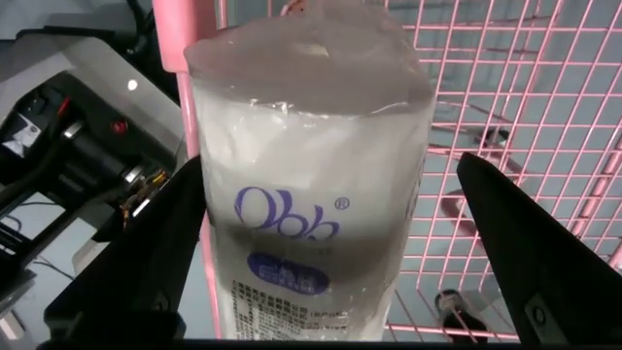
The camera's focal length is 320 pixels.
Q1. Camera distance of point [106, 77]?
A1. About 23 in.

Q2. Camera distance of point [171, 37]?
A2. About 4 in.

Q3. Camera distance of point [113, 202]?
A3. About 33 in.

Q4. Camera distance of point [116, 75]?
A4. About 22 in.

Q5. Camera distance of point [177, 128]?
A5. About 24 in.

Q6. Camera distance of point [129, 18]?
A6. About 28 in.

